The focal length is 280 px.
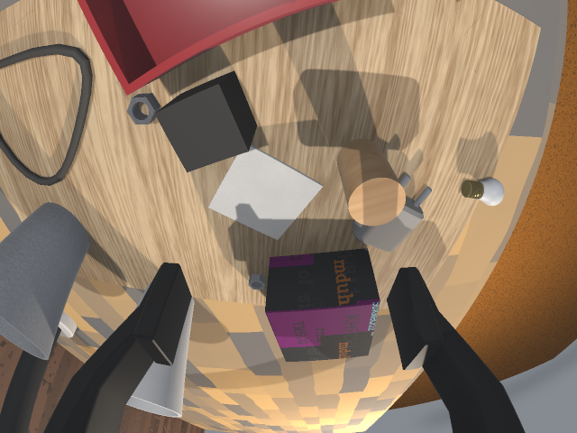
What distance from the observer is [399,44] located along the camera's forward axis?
11.5cm

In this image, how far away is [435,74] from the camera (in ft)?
0.402

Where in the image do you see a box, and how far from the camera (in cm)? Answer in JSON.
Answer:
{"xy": [323, 304], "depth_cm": 17.2}

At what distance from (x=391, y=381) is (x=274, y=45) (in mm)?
535

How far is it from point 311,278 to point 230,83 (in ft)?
0.441

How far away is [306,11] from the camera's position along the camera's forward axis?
4.24 inches

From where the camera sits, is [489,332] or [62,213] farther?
[489,332]

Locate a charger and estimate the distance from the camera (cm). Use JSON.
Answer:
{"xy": [396, 227], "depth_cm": 16.7}

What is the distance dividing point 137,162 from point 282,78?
106 millimetres

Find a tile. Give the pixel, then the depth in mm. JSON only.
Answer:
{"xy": [263, 192], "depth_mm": 172}

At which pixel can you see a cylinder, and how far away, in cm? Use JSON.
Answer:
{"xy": [370, 183], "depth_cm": 11.9}

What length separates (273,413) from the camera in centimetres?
61.5

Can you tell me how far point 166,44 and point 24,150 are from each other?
0.158 m

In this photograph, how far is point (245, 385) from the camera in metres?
0.439

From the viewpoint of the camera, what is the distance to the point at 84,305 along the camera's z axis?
291 mm

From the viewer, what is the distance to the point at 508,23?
95mm

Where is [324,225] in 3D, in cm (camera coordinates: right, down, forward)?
(2.5, 0.6, 19.1)

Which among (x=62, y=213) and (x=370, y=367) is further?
(x=370, y=367)

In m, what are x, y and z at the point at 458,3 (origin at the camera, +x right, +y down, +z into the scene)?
(0.088, -0.110, 0.095)

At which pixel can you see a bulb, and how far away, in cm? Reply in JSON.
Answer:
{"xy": [484, 190], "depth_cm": 15.1}

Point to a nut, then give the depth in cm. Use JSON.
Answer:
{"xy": [138, 113], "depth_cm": 13.7}

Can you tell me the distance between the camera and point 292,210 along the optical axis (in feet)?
0.593
